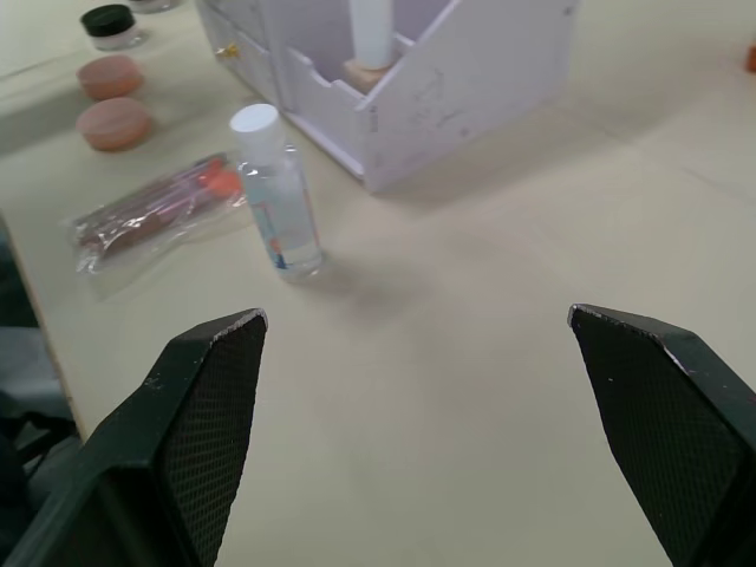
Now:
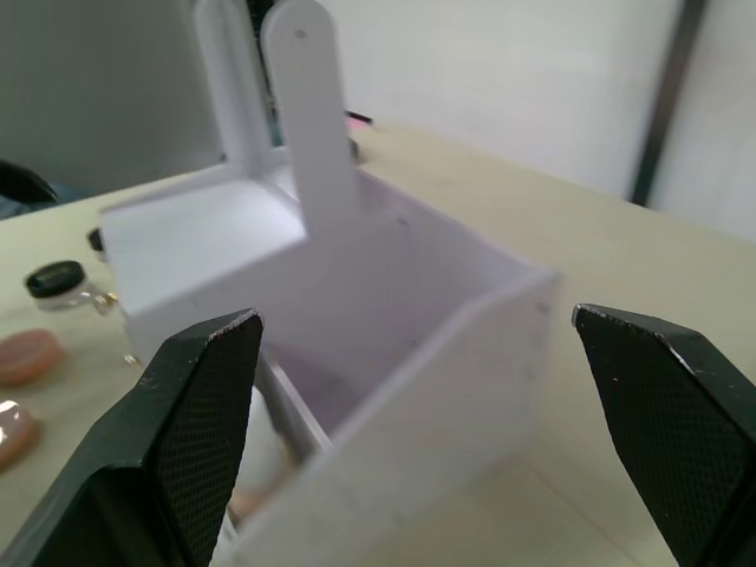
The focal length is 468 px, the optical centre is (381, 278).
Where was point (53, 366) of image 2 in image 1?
[140, 85]
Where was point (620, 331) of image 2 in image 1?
on the gripper
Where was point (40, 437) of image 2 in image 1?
[157, 124]
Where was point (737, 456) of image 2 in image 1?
on the gripper
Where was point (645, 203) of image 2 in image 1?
out of view
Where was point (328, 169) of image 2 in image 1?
out of view
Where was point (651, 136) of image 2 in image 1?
out of view
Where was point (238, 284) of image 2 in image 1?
out of view
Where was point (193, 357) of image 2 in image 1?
on the gripper
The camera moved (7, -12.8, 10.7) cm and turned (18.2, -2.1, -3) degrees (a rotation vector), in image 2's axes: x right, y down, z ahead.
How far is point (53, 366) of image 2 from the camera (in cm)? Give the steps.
Same point in image 1: (140, 85)
Lens distortion: small
Corrected for the turn = (140, 85) rotated by (-18.2, 2.1, 3) degrees = (184, 235)
Shift in x = 184 − 53 = 131 px
Pixels from centre = 184 − 381 = -197 px
Depth = (focal length × move right − pixels from centre × move ahead) ÷ shift = (468 × 7 − (-197) × 10.7) ÷ 131 = (3276 − (-2107.9)) ÷ 131 = 5383.9 ÷ 131 = 41.1 cm
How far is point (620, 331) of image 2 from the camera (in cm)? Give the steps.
Same point in image 1: it moves with the camera, so can't triangulate
Depth ≈ 8.5 cm
